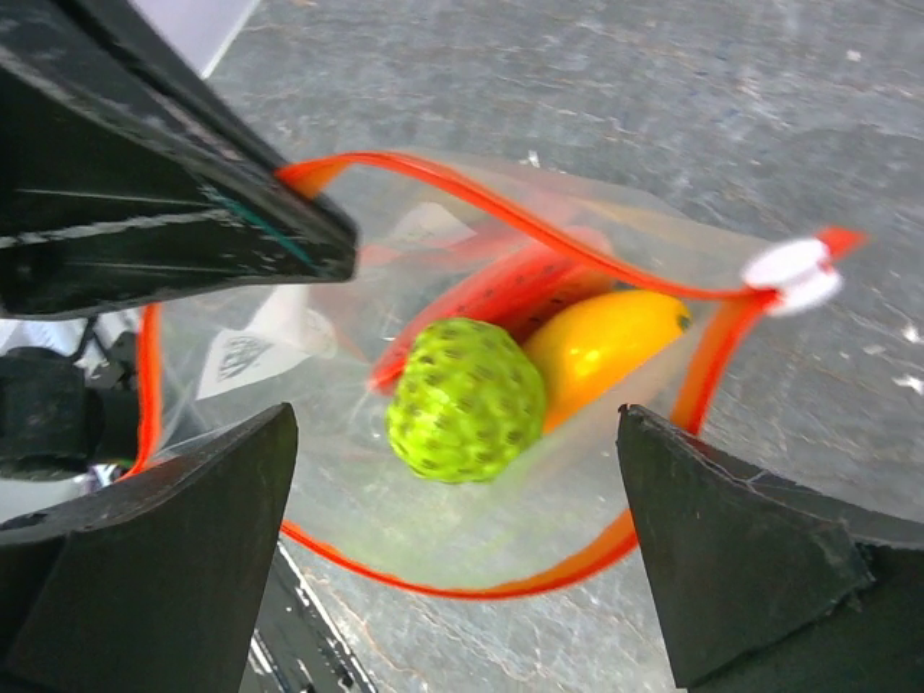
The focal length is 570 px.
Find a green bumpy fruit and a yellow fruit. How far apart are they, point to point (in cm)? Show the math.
Green bumpy fruit: pixel (467, 410), depth ≈ 22.8 cm
Yellow fruit: pixel (601, 338), depth ≈ 26.1 cm
Difference in the image plane ≈ 6.9 cm
Depth difference = 26.1 − 22.8 = 3.3 cm
Straight-line distance = √(difference in the image plane² + depth difference²) = √(6.9² + 3.3²) = 7.6 cm
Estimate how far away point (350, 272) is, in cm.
14.9
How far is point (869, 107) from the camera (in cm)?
30.1
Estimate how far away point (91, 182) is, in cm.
11.3
